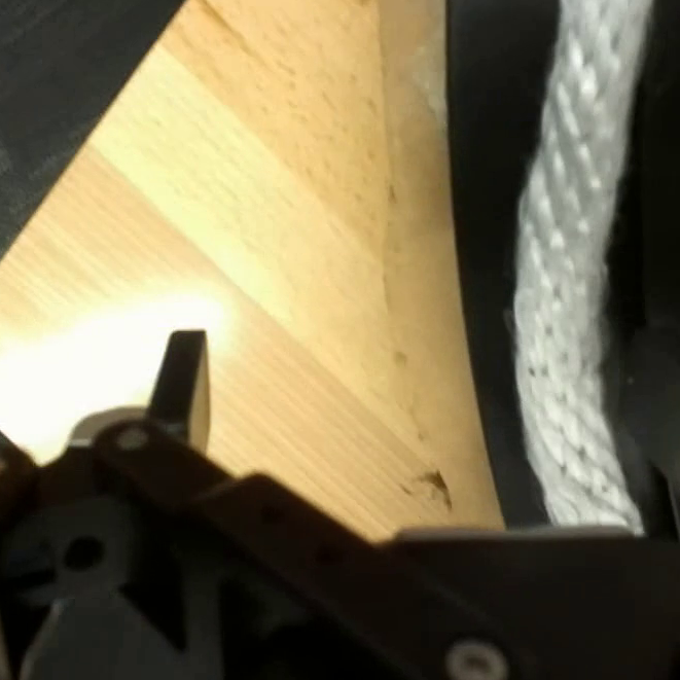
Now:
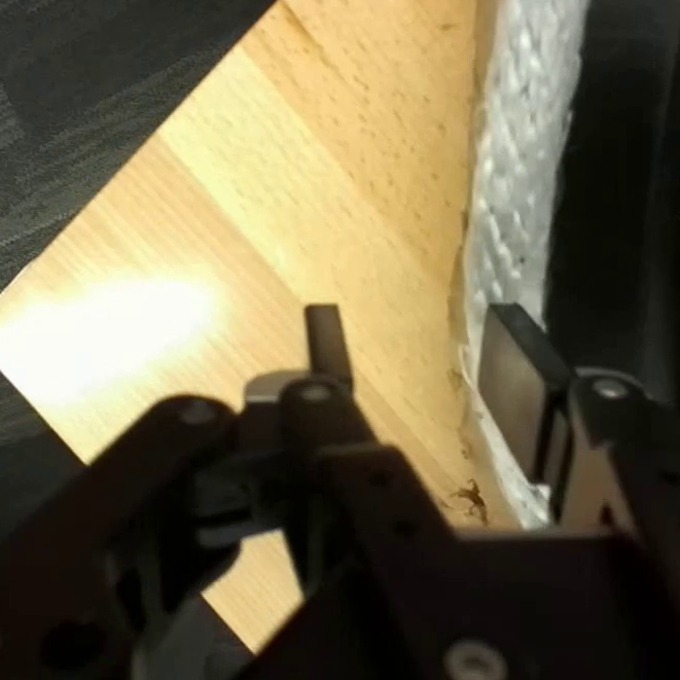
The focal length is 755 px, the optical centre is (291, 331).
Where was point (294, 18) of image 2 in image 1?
[210, 8]
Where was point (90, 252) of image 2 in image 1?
[38, 271]
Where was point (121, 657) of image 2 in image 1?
on the gripper
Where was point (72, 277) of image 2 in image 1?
[24, 296]
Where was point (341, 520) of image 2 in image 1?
on the gripper
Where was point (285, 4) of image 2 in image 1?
out of view
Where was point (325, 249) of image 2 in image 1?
[270, 242]
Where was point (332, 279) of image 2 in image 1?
[281, 272]
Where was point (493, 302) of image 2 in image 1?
moved
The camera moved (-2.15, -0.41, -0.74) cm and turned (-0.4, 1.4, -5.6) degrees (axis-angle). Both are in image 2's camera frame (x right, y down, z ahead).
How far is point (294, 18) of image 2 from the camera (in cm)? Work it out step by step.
Same point in image 1: (210, 8)
Lens distortion: small
Without the rotation = (210, 8) rotated by (0.4, -1.4, 5.6) degrees = (223, -6)
Disparity in x = 223 - 294 = -71 px
Pixels from centre = 223 - 291 = -68 px
Depth = (focal length × move right - pixels from centre × move ahead) / disparity = (755 × (-2.15) - (-68) × (-0.74)) / (-71) = (-1623.25 - 50.32) / (-71) = -1673.57 / (-71) = 23.6 cm
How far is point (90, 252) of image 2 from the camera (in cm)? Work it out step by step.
Same point in image 1: (38, 271)
Lens distortion: small
Without the rotation = (38, 271) rotated by (0.4, -1.4, 5.6) degrees = (25, 240)
Disparity in x = 25 - 90 = -65 px
Pixels from centre = 25 - 291 = -266 px
Depth = (focal length × move right - pixels from centre × move ahead) / disparity = (755 × (-2.15) - (-266) × (-0.74)) / (-65) = (-1623.25 - 196.84) / (-65) = -1820.09 / (-65) = 28.0 cm
